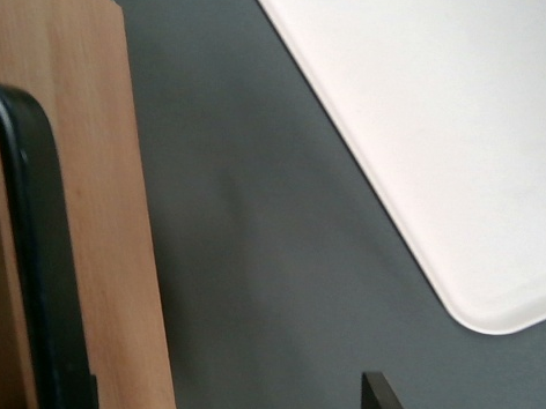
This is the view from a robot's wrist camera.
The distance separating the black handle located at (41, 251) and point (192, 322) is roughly 31.0 cm.
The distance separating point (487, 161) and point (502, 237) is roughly 5.5 cm.
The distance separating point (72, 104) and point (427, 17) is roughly 26.2 cm.
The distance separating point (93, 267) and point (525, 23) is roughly 31.6 cm.
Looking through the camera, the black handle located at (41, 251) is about 9.9 cm away.
